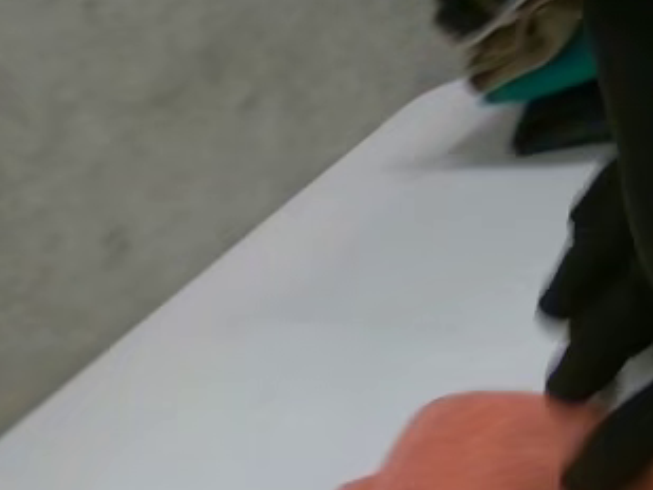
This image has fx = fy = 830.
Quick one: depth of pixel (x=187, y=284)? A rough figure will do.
Approximately 77cm.

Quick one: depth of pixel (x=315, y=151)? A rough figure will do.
Approximately 88cm.

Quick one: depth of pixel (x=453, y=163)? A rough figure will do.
Approximately 71cm.

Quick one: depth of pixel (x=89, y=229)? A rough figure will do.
Approximately 71cm.

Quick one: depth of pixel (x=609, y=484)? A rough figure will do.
Approximately 25cm.

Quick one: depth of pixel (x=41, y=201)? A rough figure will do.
Approximately 68cm.

